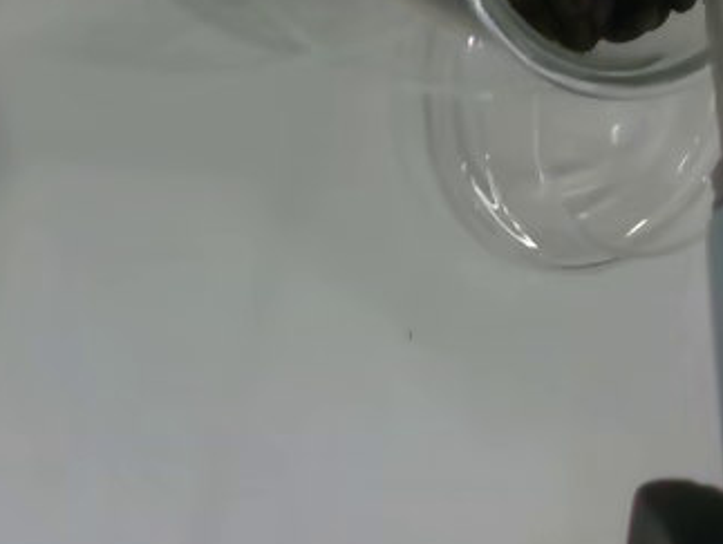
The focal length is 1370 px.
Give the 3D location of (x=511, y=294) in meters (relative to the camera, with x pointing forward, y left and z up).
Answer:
(0.323, -0.035, -0.005)

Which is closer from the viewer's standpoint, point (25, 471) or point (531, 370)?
point (25, 471)

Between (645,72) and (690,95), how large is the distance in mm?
109

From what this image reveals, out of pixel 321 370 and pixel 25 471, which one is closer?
pixel 25 471

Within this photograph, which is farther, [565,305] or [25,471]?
[565,305]

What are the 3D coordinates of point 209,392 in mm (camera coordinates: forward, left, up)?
(282, 31, -25)

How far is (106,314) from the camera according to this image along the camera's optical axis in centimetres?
26.4

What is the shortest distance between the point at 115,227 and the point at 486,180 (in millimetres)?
91

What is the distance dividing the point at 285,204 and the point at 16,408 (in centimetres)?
6.8

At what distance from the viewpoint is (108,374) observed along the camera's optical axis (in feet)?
0.877

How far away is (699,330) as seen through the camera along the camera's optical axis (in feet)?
1.193

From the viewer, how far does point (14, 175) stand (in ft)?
0.804

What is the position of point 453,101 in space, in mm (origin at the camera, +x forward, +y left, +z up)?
(298, -20, 37)

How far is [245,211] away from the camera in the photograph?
0.905 ft

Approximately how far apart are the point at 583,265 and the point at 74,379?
131mm

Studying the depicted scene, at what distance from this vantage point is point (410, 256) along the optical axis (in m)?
0.303

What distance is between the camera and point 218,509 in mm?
291

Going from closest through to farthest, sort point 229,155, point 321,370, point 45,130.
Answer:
point 45,130
point 229,155
point 321,370

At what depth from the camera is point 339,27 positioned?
10.89 inches

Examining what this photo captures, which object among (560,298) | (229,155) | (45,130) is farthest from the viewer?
(560,298)

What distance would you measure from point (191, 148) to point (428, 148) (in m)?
0.058

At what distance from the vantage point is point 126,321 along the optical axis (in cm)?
26.6

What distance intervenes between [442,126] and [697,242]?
0.297 ft
